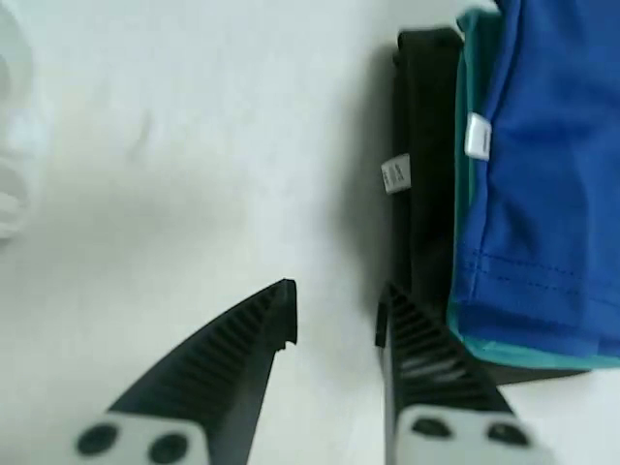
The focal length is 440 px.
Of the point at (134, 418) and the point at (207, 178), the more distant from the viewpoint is the point at (207, 178).
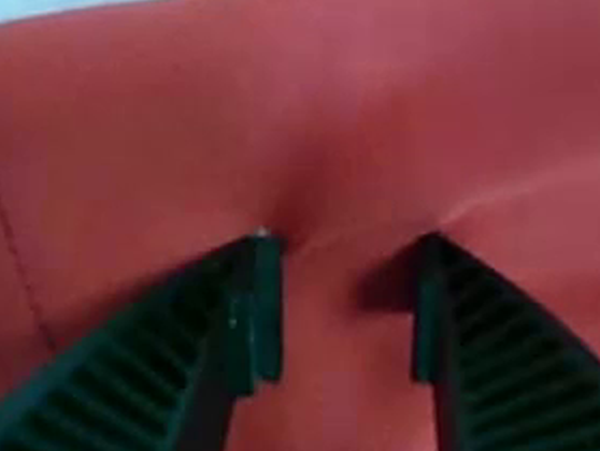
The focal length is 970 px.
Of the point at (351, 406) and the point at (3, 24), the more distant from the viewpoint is the point at (351, 406).
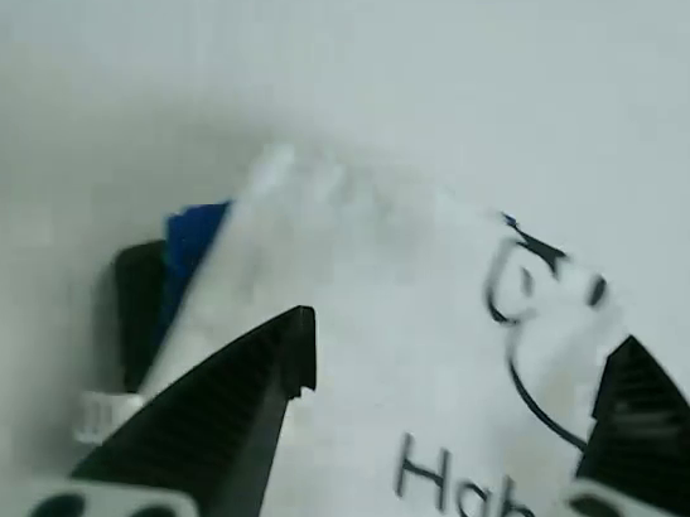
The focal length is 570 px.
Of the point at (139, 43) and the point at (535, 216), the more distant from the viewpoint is the point at (535, 216).
